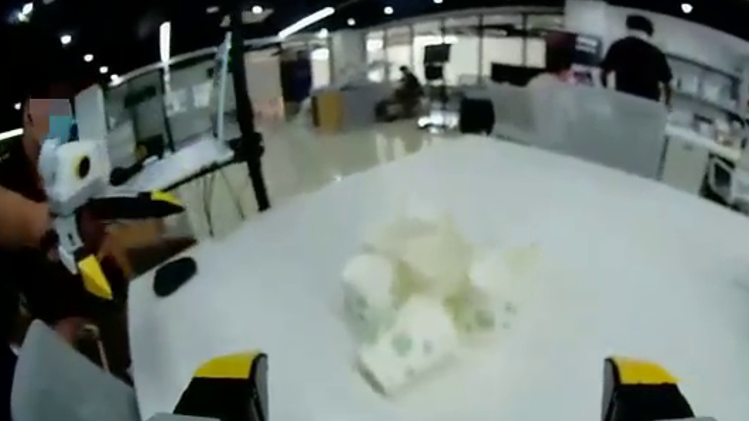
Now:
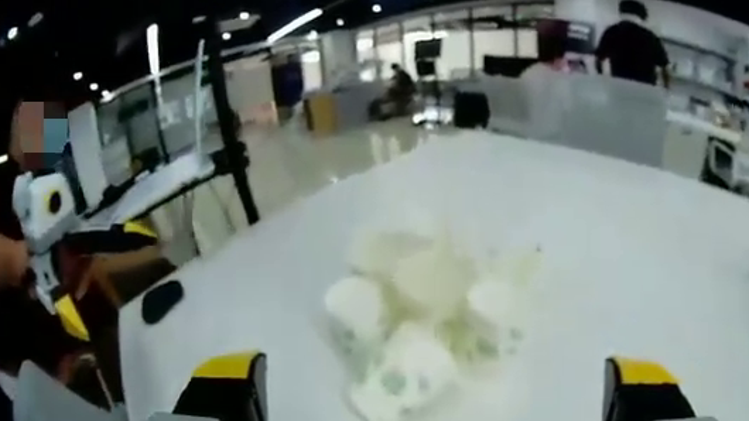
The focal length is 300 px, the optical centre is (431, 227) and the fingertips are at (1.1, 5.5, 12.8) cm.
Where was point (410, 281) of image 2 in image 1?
[419, 260]
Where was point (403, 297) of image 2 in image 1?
[413, 272]
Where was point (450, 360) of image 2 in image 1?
[452, 328]
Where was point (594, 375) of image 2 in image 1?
[592, 373]
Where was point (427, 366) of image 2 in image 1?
[431, 333]
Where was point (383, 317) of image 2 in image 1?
[395, 287]
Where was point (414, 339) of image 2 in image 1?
[422, 308]
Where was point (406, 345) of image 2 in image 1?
[414, 313]
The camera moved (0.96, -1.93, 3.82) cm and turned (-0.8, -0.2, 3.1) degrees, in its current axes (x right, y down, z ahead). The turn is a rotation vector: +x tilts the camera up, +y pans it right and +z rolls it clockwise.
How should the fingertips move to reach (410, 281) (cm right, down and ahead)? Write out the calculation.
In image 1: (419, 260)
Lens distortion: small
With the camera's turn undone = (419, 260) rotated by (0.8, 0.2, -3.1) degrees = (422, 256)
Shift in y = 256 - 281 = -25 px
Pixels from centre = 256 - 227 = 29 px
Depth = (focal length × move down - pixels from centre × move ahead) / shift = (300 × (-1.93) - 29 × 3.82) / (-25) = (-579 - 110.78) / (-25) = -689.78 / (-25) = 27.6 cm
Right of the camera = (x - centre x) × depth / focal length = (410 - 431) × 27.6 / 300 = -1.9 cm
Down from the camera = (y - centre y) × depth / focal length = (281 - 227) × 27.6 / 300 = 5.0 cm
Offset = (right, down, depth) - fingertips = (-1.9, 5.0, 27.6) - (1.1, 5.5, 12.8) = (-3.0, -0.5, 14.8) cm
Is that point where the fingertips would close? no
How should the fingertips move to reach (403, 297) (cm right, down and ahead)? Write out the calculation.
In image 1: (413, 272)
Lens distortion: small
With the camera's turn undone = (413, 272) rotated by (0.8, 0.2, -3.1) degrees = (416, 269)
Shift in y = 269 - 297 = -28 px
Pixels from centre = 269 - 227 = 42 px
Depth = (focal length × move down - pixels from centre × move ahead) / shift = (300 × (-1.93) - 42 × 3.82) / (-28) = (-579 - 160.44) / (-28) = -739.44 / (-28) = 26.4 cm
Right of the camera = (x - centre x) × depth / focal length = (403 - 431) × 26.4 / 300 = -2.5 cm
Down from the camera = (y - centre y) × depth / focal length = (297 - 227) × 26.4 / 300 = 6.2 cm
Offset = (right, down, depth) - fingertips = (-2.5, 6.2, 26.4) - (1.1, 5.5, 12.8) = (-3.6, 0.7, 13.6) cm
Is that point where the fingertips would close? no
